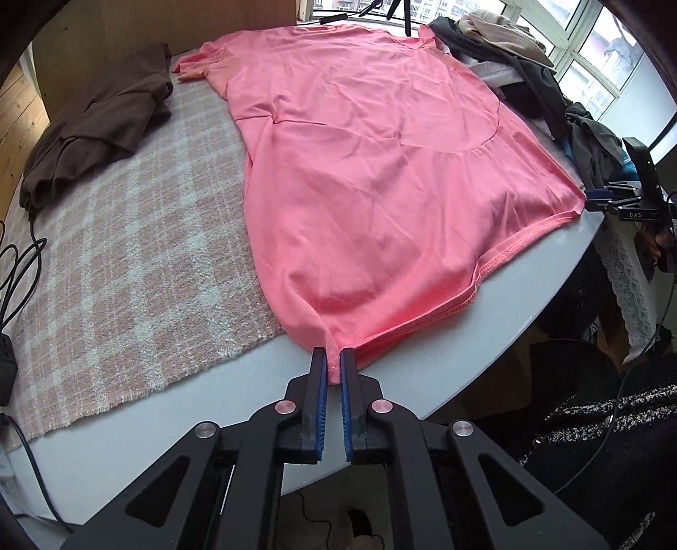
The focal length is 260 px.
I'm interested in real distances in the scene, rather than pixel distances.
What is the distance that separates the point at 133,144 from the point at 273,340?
0.764 feet

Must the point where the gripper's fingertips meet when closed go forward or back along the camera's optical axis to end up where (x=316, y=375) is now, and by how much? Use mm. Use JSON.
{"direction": "back", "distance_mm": 31}

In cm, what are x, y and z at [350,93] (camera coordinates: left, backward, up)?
(-1.9, -23.2, 21.4)

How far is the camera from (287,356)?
136 millimetres

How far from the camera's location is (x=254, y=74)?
0.773 ft

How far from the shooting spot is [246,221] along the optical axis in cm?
15.7

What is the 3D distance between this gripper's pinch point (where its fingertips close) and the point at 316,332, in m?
0.014

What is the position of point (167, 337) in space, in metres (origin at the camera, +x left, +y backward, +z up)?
(0.098, -0.129, -0.030)

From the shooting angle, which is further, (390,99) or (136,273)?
(390,99)

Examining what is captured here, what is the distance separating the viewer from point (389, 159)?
19.2cm

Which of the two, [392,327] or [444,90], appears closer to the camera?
[392,327]

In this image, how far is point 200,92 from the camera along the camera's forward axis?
215 mm

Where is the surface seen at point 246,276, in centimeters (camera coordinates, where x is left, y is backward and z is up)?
(5.2, -14.8, 0.6)

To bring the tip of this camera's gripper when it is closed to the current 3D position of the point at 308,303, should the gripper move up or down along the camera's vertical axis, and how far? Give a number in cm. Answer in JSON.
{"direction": "up", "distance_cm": 2.5}

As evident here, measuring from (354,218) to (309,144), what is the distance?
79 mm

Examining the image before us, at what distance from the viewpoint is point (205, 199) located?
16.3 centimetres

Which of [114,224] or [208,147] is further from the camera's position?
[208,147]

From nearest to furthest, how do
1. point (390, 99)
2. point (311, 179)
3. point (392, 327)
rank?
point (392, 327)
point (311, 179)
point (390, 99)

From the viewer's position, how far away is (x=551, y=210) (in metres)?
0.209

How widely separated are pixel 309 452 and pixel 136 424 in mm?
125

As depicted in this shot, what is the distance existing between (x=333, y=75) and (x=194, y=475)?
1.225 feet

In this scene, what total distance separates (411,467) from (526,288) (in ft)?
0.624

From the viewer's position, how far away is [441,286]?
0.155m

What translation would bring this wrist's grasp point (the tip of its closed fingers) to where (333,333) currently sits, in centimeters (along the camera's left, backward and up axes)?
(0.0, -0.9, 0.9)

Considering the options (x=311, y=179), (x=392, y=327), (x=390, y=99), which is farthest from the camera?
(x=390, y=99)

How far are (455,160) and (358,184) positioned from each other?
4.46 inches

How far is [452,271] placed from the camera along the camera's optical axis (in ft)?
0.513
